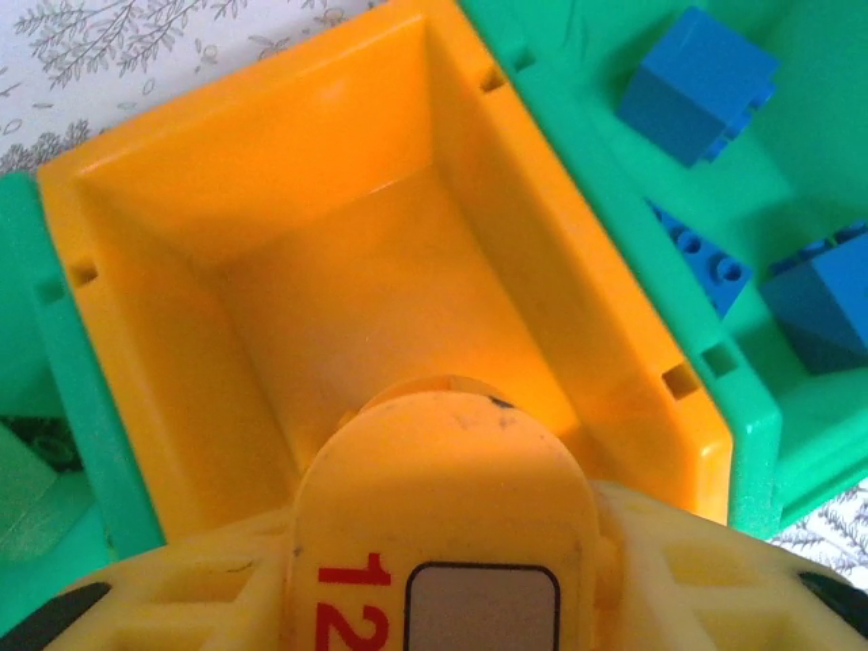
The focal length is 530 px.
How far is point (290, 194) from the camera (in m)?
0.184
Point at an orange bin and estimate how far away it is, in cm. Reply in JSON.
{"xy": [350, 220], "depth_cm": 20.8}
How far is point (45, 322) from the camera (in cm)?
12.6
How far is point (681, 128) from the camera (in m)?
0.195
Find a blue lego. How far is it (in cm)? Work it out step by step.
Location: (695, 94)
Opposite edges: (649, 53), (747, 124)
Size in the image = √((747 - 649)² + (124 - 53)²) = 121 px
Physical size ≈ 4.2 cm
Depth = focal length · physical size / size in the image = 530 · 4.2 / 121 = 18.4 cm
